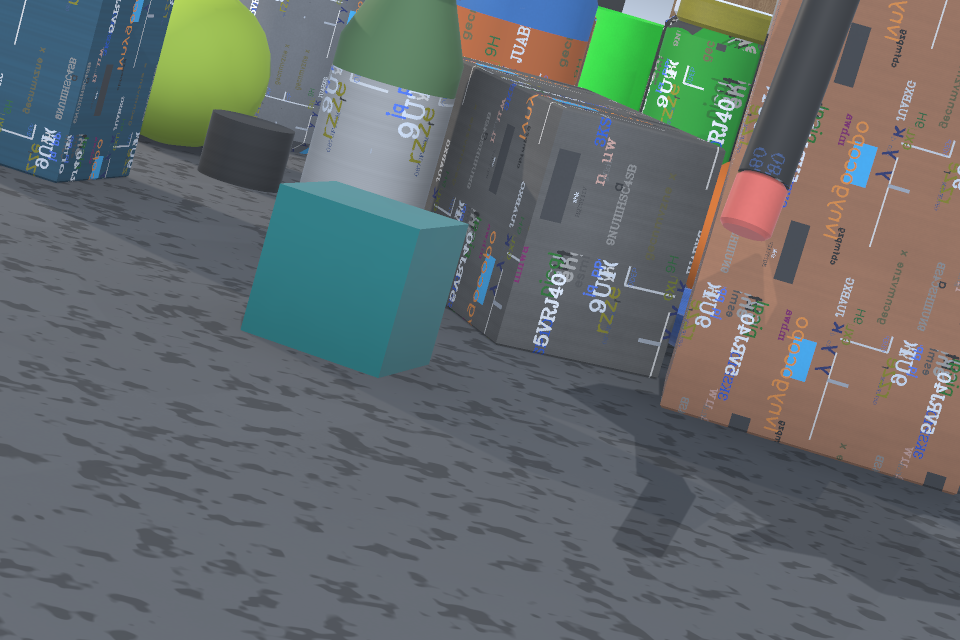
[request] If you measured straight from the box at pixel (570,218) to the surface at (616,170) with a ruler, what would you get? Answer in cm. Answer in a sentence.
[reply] The direct distance between the box at pixel (570,218) and the surface at (616,170) works out to 2.2cm.
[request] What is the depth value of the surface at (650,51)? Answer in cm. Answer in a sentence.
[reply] Looking through the camera, the surface at (650,51) is about 143.6cm away.
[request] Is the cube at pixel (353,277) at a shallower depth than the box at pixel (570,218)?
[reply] Yes
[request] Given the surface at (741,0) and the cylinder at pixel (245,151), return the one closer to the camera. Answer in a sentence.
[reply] Comparing the surface at (741,0) with the cylinder at pixel (245,151), the nearer to the camera is the cylinder at pixel (245,151).
